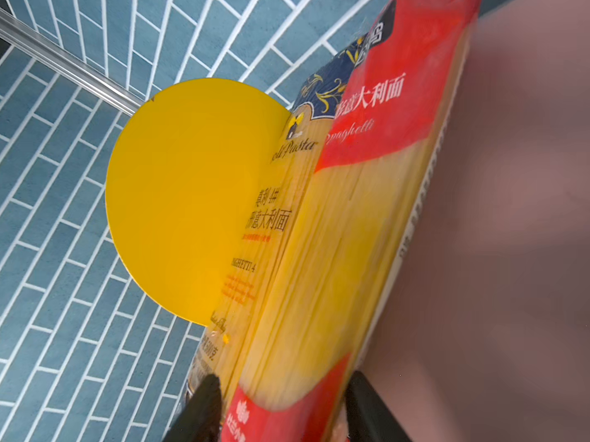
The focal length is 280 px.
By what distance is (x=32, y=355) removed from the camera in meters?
0.48

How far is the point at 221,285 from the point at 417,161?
0.18 meters

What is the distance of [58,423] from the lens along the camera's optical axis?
501 millimetres

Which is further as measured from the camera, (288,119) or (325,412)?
(288,119)

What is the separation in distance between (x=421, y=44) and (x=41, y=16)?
64.6 cm

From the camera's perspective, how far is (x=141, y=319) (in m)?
0.59

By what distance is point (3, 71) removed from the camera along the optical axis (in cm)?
49.0

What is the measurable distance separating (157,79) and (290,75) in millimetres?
281

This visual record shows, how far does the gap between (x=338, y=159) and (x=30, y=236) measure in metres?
0.64

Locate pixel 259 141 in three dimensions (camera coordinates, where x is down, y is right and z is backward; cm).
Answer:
(-6.6, -3.3, -25.2)

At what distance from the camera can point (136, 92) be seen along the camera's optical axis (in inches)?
22.58

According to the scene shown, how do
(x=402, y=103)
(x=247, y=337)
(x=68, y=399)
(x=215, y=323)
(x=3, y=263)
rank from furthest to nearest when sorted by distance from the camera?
1. (x=68, y=399)
2. (x=3, y=263)
3. (x=215, y=323)
4. (x=247, y=337)
5. (x=402, y=103)

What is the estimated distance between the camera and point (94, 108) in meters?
0.56

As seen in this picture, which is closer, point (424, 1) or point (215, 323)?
point (424, 1)

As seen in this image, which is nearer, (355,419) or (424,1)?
(355,419)

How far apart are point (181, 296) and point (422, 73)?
202 millimetres

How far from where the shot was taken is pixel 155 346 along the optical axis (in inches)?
23.84

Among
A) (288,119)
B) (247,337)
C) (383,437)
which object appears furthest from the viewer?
(288,119)

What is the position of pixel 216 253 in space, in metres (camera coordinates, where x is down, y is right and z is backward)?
(0.025, -0.065, -0.225)

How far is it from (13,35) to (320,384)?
0.74m

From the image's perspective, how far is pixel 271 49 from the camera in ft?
1.19

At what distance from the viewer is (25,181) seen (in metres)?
0.49

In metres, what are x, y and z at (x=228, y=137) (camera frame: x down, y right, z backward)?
(-0.067, -0.058, -0.238)
